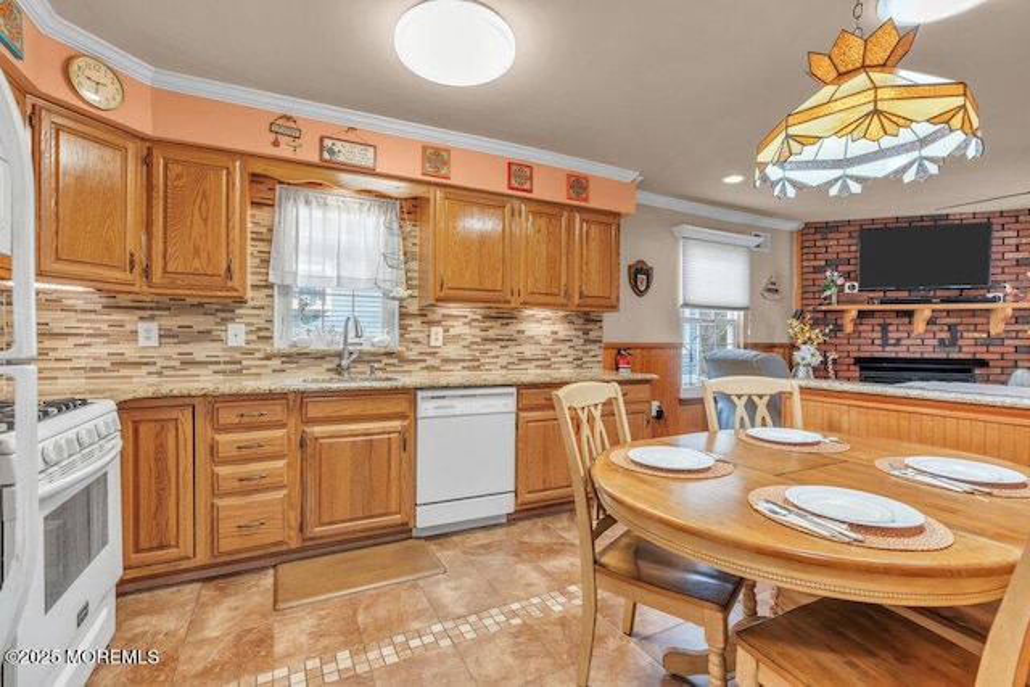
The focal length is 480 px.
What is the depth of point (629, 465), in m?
1.400
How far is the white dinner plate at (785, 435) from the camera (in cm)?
180.9
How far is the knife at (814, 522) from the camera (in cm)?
102.1
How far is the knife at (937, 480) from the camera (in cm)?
131.4
